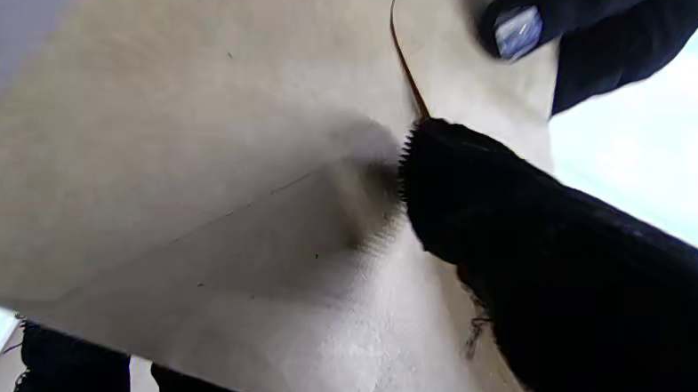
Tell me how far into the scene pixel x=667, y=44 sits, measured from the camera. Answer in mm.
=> About 179 mm
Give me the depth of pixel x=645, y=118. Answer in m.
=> About 0.764 m
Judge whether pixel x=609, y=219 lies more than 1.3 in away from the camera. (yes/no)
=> Yes
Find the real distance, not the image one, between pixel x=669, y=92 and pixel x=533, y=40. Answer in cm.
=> About 82.6 cm
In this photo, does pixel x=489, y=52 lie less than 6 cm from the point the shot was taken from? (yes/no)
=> No
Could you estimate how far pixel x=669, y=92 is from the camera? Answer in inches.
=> About 32.1 in
